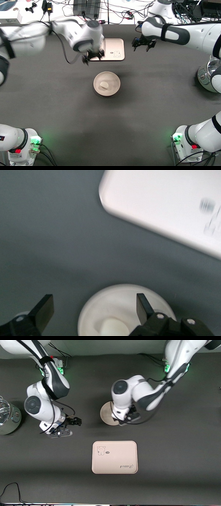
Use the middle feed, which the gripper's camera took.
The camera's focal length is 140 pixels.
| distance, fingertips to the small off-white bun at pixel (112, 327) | 17.9 centimetres |
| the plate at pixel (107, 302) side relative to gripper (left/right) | Right |
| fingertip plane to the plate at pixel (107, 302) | 12.9 centimetres |
